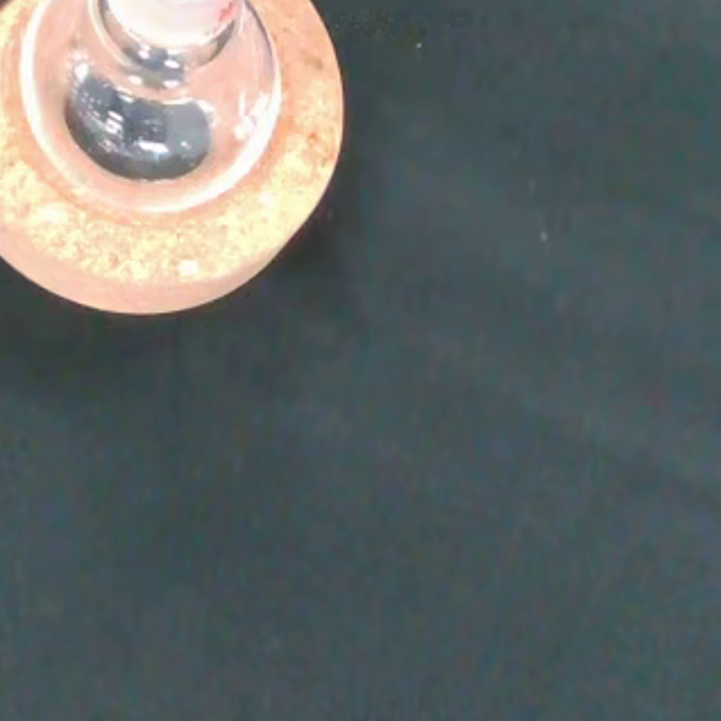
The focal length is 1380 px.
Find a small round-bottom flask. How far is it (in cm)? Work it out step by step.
Location: (148, 62)
Opposite edges: (24, 42), (264, 28)
Size in the image = sqrt((264 - 24)^2 + (42 - 28)^2) = 240 px
Actual size: about 4.5 cm
Distance = focal length * actual size / size in the image = 1380 * 4.5 / 240 = 25.9 cm
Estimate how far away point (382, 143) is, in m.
0.315
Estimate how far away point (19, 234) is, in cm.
26.5
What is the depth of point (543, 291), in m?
0.319
